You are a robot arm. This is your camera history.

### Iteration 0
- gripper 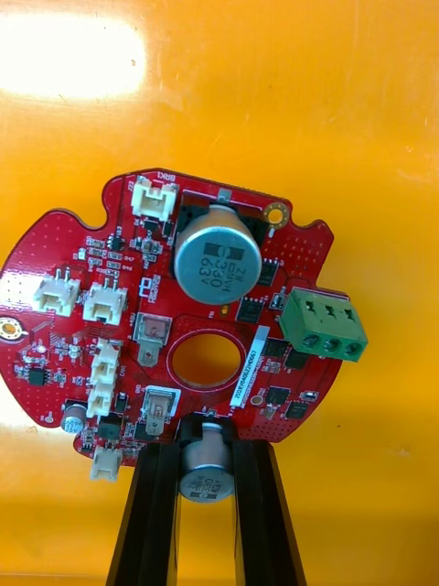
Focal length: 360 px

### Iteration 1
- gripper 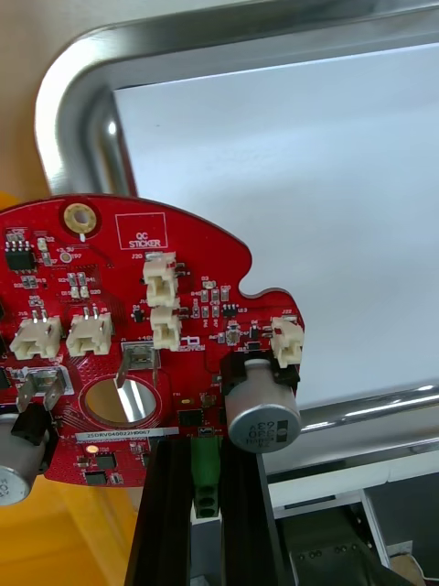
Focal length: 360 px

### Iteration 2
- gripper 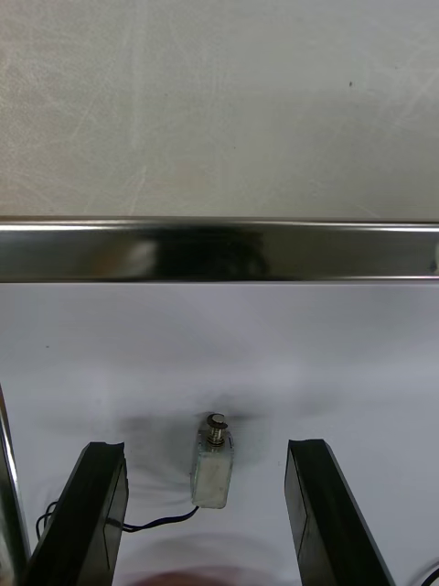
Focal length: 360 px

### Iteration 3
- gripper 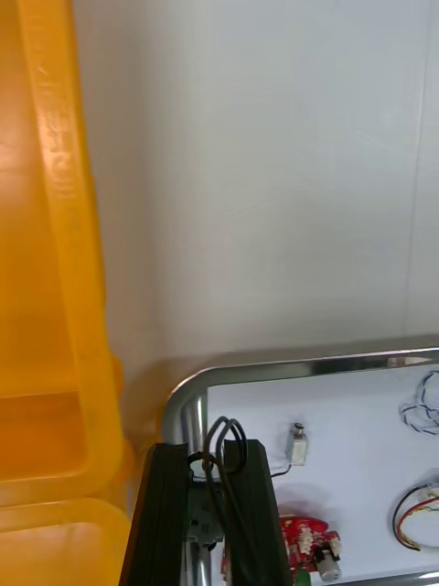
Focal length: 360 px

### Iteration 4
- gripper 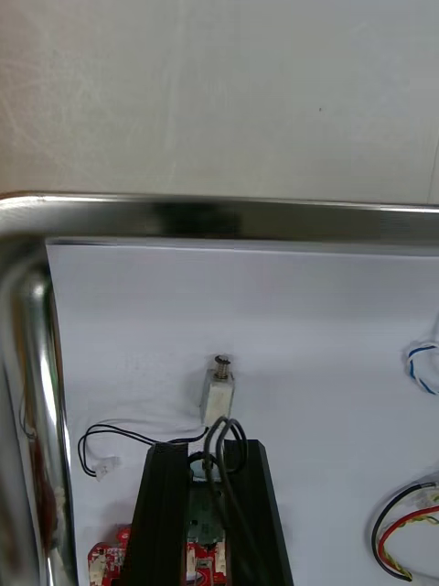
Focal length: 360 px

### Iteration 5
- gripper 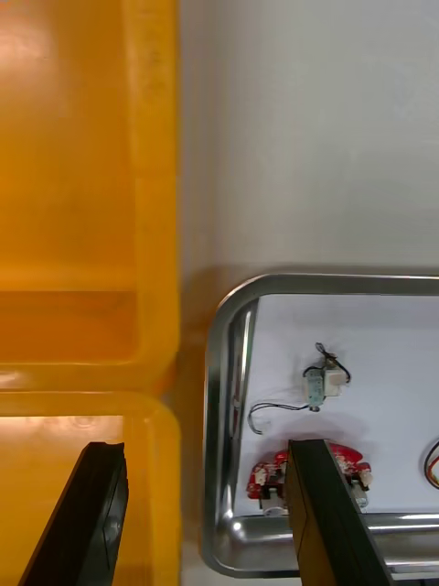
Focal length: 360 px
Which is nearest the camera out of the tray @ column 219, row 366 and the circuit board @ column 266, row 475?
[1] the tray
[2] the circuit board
[1]
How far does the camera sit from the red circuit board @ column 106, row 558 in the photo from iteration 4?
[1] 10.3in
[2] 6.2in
[2]
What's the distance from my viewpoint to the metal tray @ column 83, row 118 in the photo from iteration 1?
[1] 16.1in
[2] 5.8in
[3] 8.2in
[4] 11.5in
[2]
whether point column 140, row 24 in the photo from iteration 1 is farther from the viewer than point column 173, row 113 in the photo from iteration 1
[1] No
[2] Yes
[1]
